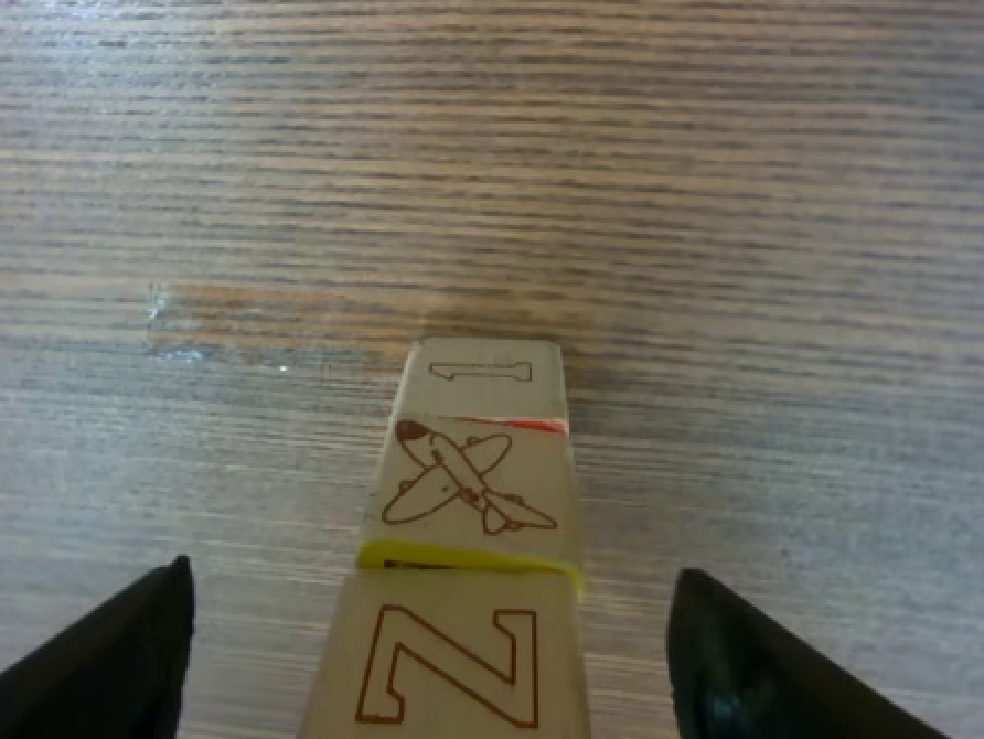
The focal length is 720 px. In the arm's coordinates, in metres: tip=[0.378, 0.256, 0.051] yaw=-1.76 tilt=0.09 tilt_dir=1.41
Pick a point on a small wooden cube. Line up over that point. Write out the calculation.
Small wooden cube: pixel (453, 662)
Spot straight below the gripper: (458, 385)
Gap right in the picture ≈ 0.004 m
Gap up in the picture ≈ 0.005 m, after correcting for the viewing angle (in raw pixels, the point is below the landing spot)
Picture right, in the arm's axes = (cos(yaw), sin(yaw)) = (cos(-1.76), sin(-1.76)) = (-0.188, -0.982)
Picture up, in the arm's axes = (-sin(yaw), cos(yaw)) = (0.982, -0.188)
Move = gap right × picture right + gap up × picture up = 0.004 × (-0.188, -0.982) + 0.005 × (0.982, -0.188) = (0.004, -0.005) m
Goal = tip + move = (0.378, 0.256) + (0.004, -0.005) = (0.382, 0.251) m
Length of the move = √(0.004² + (-0.005)²) = 0.006 m
Lined up before moving (within 0.02 m)? 0.006 < 0.02, so yes
